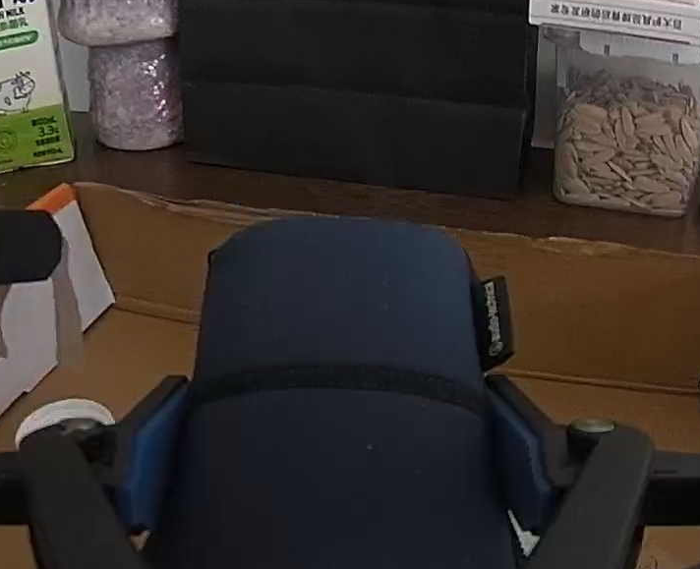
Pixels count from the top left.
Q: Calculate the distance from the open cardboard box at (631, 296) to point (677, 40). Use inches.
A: approx. 6.1 inches
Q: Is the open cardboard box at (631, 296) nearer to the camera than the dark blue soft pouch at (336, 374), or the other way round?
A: the dark blue soft pouch
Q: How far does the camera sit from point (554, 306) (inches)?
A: approx. 11.8 inches
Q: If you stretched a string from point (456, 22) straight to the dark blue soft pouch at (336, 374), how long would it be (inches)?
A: approx. 14.8 inches
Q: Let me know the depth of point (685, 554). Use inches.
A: approx. 8.9 inches
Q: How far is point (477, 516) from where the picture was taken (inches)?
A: approx. 4.1 inches
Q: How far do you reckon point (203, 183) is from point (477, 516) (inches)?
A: approx. 17.7 inches
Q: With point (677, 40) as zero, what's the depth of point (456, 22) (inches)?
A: approx. 3.7 inches
